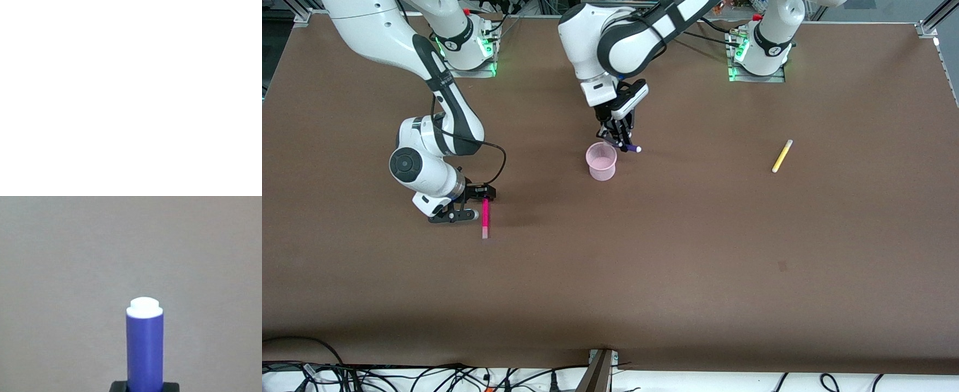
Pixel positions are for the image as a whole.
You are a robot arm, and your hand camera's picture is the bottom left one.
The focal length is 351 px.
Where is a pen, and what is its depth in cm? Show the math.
Position in the image: (144, 377)
Opposite edges: (129, 391), (162, 391)
Span in the image = 162 - 129 = 33 px
Actual span ~ 1.4 cm
Depth = focal length * actual span / span in the image = 351 * 1.4 / 33 = 14.9 cm
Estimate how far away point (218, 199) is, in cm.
43.9
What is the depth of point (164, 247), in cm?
39.5
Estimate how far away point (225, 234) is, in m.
0.417
